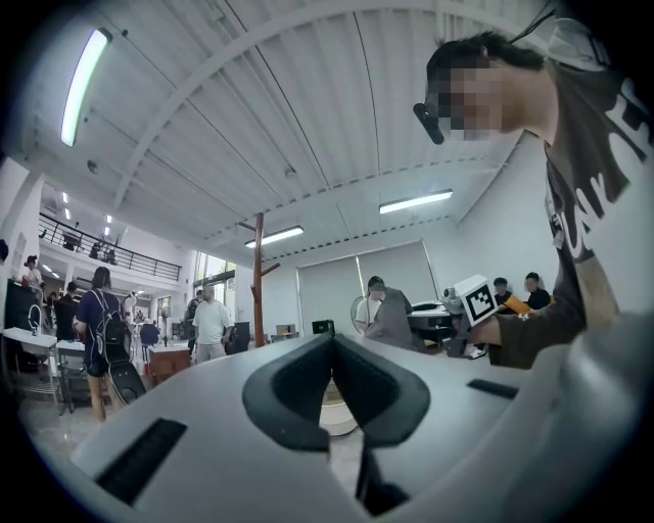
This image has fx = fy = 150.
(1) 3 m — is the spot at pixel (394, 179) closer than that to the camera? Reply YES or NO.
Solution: YES
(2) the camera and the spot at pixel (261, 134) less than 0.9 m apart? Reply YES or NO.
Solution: NO
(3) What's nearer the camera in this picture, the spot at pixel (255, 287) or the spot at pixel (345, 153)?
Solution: spot at pixel (255, 287)
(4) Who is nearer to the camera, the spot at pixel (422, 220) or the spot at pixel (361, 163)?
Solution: spot at pixel (361, 163)
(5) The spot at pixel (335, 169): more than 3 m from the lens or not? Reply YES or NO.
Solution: NO
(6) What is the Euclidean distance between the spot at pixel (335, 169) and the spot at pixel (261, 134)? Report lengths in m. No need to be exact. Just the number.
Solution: 1.0
